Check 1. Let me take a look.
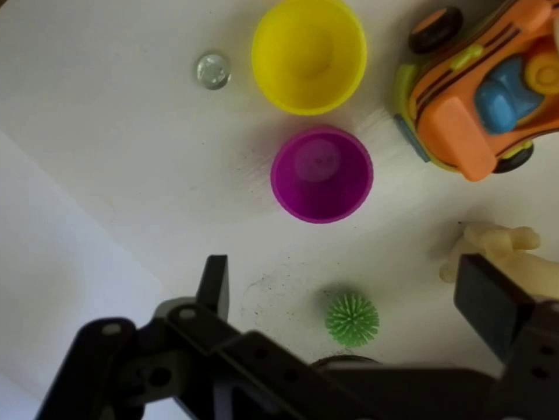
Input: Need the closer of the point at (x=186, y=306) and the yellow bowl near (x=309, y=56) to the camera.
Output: The point at (x=186, y=306)
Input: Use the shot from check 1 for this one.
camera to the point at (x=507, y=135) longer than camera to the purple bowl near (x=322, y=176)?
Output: No
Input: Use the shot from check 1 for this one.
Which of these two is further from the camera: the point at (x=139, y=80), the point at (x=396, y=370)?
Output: The point at (x=139, y=80)
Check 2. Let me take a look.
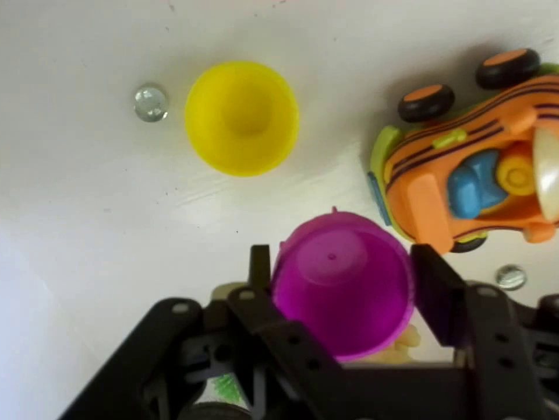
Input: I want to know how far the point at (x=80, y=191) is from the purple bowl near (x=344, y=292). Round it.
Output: About 19 cm
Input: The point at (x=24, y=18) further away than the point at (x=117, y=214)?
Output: No
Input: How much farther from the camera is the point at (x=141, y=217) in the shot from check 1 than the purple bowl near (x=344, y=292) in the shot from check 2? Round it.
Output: 11 cm
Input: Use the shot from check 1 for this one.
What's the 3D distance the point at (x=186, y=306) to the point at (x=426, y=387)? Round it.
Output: About 6 cm
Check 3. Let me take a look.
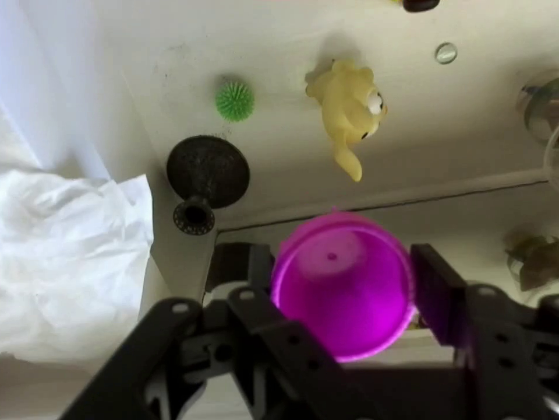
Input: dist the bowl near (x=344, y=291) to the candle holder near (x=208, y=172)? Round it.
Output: About 30 cm
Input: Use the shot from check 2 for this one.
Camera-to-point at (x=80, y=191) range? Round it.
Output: About 28 cm
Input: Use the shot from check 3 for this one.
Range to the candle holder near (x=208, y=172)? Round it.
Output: About 47 cm
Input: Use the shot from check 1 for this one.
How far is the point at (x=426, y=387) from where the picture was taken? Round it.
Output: About 9 cm
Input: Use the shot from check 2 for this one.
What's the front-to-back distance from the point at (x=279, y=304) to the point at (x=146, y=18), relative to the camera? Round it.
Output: About 6 cm
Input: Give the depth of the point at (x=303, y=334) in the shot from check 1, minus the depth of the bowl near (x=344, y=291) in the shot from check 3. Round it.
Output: 15 cm
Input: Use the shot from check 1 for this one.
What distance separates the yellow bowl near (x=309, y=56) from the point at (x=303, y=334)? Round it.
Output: About 21 cm
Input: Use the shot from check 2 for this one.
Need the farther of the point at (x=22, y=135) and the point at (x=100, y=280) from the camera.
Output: The point at (x=100, y=280)
